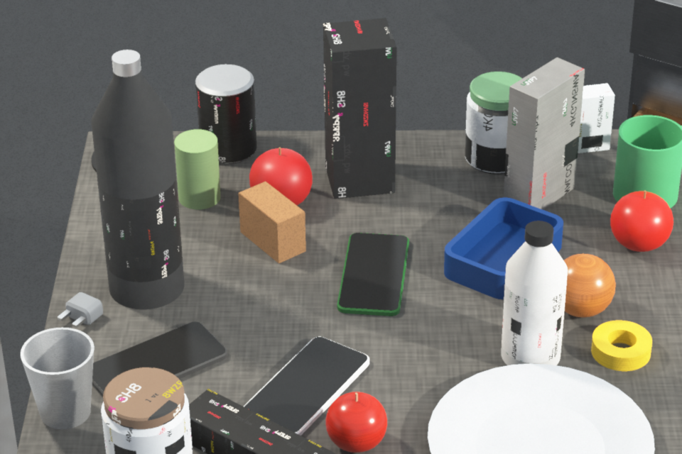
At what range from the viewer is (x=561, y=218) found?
2142mm

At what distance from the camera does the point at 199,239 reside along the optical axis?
2173mm

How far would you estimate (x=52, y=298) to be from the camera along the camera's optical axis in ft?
6.833

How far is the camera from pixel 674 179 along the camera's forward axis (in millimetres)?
2194

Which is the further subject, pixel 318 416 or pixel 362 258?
pixel 362 258

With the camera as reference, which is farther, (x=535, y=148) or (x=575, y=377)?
(x=535, y=148)

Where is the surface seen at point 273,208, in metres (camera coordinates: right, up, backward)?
(-0.079, 0.021, -2.120)

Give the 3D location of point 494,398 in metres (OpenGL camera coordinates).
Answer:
(0.164, -0.184, -1.920)

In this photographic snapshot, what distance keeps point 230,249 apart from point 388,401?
33.4cm

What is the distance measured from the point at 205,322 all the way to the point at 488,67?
2384 millimetres

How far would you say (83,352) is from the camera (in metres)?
1.901

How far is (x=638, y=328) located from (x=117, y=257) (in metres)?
0.591

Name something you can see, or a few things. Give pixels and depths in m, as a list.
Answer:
- jar (488,121): 2.231 m

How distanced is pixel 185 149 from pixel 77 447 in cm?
45.5

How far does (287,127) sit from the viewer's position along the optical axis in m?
4.109

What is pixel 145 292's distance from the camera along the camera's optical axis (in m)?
2.049

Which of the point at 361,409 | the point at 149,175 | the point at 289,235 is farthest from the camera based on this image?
the point at 289,235

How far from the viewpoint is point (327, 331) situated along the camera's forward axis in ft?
6.654
